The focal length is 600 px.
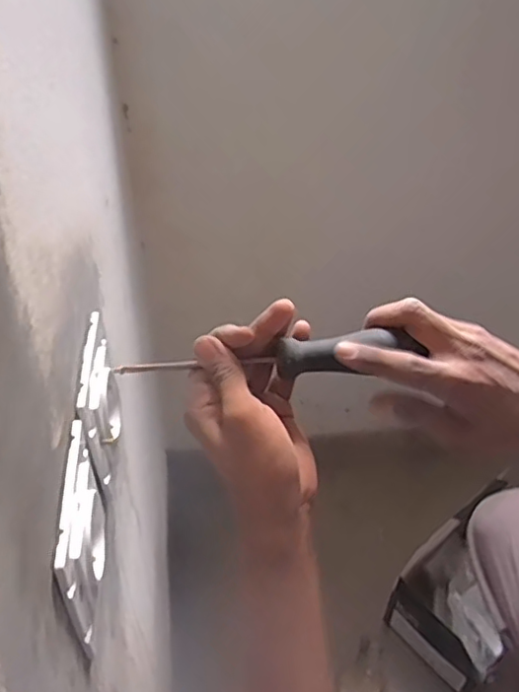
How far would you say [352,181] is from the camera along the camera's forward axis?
93.8 cm

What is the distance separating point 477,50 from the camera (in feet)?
2.340

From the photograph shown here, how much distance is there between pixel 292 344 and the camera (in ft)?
1.285

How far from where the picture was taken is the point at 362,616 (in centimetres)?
114.0

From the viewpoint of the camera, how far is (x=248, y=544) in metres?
0.360

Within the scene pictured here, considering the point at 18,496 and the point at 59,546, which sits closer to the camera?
the point at 18,496

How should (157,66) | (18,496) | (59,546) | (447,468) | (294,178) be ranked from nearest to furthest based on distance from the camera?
1. (18,496)
2. (59,546)
3. (157,66)
4. (294,178)
5. (447,468)

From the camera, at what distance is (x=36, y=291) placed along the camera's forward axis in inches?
10.14

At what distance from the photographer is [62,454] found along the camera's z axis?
0.277m

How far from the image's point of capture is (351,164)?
0.918 m

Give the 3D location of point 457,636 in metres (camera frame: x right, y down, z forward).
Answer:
(0.266, 0.390, 0.782)

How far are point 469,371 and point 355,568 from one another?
910 mm

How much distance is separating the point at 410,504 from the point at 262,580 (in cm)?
89.6

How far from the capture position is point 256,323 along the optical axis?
15.10 inches

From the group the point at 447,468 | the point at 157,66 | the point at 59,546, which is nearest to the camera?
the point at 59,546

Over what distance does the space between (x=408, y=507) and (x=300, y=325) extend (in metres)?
0.891

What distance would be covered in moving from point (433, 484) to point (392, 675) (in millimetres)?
427

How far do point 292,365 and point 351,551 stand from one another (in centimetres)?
89.8

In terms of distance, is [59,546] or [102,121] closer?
[59,546]

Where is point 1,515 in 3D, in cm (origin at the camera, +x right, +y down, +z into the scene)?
(-7.9, 5.2, 18.8)

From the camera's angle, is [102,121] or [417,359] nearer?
[417,359]

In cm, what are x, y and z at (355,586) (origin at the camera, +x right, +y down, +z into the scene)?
(19.0, 47.2, 116.0)

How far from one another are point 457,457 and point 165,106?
0.851 m
